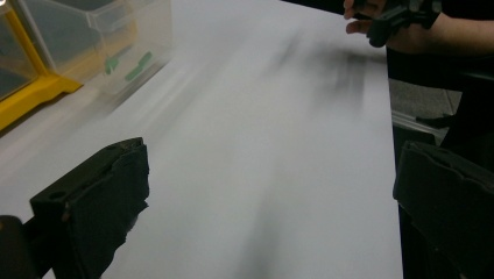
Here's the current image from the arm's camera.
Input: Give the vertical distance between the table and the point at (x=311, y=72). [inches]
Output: 0.0 inches
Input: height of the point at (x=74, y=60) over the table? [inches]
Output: 2.1 inches
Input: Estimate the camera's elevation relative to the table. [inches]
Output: 7.7 inches
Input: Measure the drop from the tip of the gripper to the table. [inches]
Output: 4.2 inches
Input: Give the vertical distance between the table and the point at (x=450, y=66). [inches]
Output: 0.8 inches
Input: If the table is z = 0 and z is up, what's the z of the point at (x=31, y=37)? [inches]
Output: 2.5 inches
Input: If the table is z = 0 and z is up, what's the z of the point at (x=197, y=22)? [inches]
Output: 0.0 inches
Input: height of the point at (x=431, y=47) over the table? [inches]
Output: 1.8 inches
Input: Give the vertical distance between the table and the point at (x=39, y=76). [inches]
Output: 1.0 inches
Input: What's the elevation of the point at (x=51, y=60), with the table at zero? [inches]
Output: 1.7 inches
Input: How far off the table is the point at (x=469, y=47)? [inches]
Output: 2.1 inches
